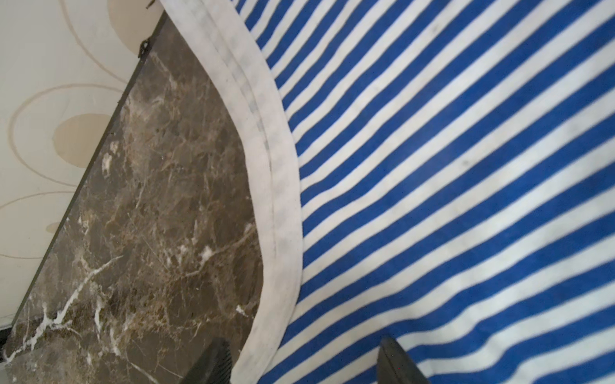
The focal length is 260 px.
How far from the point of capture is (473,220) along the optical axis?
84 mm

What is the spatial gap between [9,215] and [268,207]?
264mm

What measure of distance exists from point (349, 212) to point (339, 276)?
0.02 m

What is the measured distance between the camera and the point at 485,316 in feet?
0.27

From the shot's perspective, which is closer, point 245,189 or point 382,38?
point 382,38

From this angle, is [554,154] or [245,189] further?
[245,189]

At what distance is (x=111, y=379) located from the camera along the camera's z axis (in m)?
0.18

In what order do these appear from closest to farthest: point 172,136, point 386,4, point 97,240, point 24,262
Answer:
point 386,4 → point 172,136 → point 97,240 → point 24,262

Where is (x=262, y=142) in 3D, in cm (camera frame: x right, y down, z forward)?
(-2.1, -2.1, 12.1)

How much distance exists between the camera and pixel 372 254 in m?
0.10

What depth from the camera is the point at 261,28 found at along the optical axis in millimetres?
120

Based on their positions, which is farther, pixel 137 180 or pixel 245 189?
pixel 137 180

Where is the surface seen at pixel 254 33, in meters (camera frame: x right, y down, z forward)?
(-0.024, -0.067, 0.122)

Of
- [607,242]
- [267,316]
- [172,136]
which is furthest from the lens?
[172,136]

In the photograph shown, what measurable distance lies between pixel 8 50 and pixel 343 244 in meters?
0.22

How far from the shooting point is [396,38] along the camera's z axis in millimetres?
95

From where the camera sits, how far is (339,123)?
0.10 m

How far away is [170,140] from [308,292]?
11.2cm

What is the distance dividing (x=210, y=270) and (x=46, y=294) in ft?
0.70

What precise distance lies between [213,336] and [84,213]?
0.481 ft

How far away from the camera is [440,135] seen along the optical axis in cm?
8.8

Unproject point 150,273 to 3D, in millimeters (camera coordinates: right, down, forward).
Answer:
(-98, 48, 161)

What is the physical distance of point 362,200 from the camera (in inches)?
3.94
